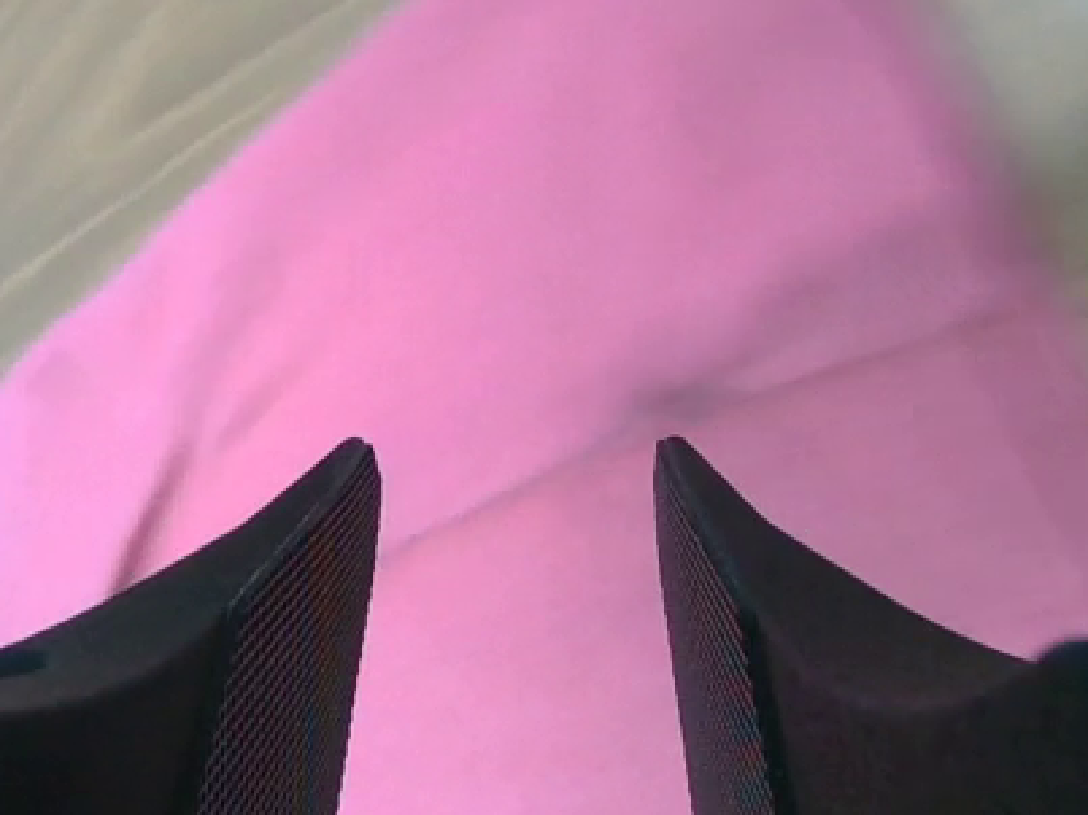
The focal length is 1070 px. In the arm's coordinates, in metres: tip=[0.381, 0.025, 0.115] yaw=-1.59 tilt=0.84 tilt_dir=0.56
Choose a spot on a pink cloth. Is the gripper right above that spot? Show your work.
Pink cloth: pixel (643, 182)
Going straight down, the gripper lands at: (761, 334)
Offset right in the image: about -0.028 m
Offset up in the image: about 0.031 m
Image right, in the arm's axes = (cos(yaw), sin(yaw)) = (cos(-1.59), sin(-1.59)) = (-0.019, -1.000)
Image up, in the arm's axes = (-sin(yaw), cos(yaw)) = (1.000, -0.019)
Move = offset right * image right + offset up * image up = -0.028 * (-0.019, -1.000) + 0.031 * (1.000, -0.019) = (0.032, 0.027) m
Goal = tip + move = (0.381, 0.025) + (0.032, 0.027) = (0.413, 0.052) m
Distance to move = sqrt(0.032^2 + 0.027^2) = 0.042 m
Lined up (within 0.02 m)? 0.042 >= 0.02, so no
